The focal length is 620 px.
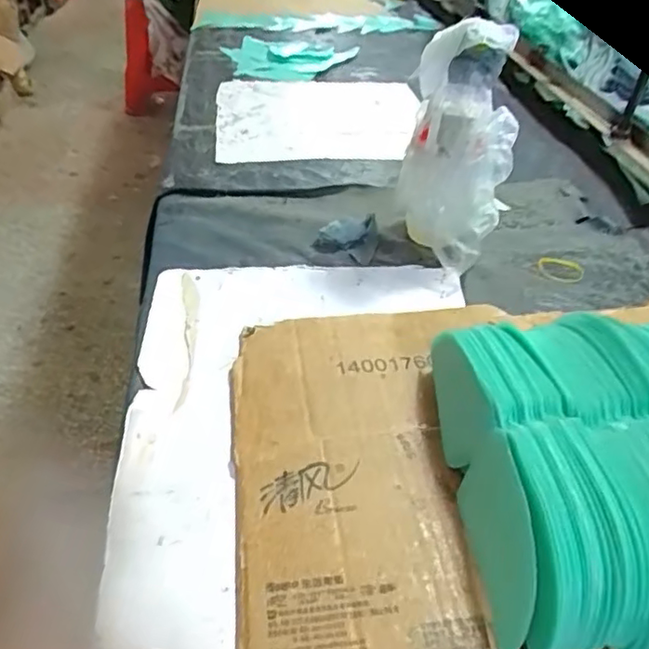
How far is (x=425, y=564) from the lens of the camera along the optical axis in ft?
1.220

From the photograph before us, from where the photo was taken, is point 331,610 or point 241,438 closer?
point 331,610

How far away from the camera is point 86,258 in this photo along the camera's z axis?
179.0 cm

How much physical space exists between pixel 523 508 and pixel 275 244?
0.374 m

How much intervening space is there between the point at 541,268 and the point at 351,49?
697 millimetres

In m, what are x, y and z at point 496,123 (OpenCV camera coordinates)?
(0.158, -0.185, 0.569)

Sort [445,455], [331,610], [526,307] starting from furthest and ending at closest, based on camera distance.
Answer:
[526,307]
[445,455]
[331,610]

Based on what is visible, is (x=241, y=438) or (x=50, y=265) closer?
(x=241, y=438)

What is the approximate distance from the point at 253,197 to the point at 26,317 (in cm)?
112.9

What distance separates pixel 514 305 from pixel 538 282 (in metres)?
0.051

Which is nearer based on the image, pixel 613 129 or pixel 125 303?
pixel 613 129

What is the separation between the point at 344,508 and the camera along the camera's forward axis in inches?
15.96

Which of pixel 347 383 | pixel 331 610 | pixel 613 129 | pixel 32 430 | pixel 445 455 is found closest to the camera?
pixel 331 610

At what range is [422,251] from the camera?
652mm

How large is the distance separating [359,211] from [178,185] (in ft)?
0.737

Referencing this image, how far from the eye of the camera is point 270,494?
1.344 feet

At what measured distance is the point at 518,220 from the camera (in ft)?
2.337

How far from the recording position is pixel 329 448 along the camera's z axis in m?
0.439

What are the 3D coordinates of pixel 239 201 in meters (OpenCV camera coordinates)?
(-0.096, -0.140, 0.701)

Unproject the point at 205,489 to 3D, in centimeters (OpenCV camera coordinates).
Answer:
(-8.0, 11.2, 41.9)

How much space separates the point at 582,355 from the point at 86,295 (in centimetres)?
153.6

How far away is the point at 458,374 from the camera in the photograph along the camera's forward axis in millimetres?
425

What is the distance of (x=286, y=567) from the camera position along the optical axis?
0.370m
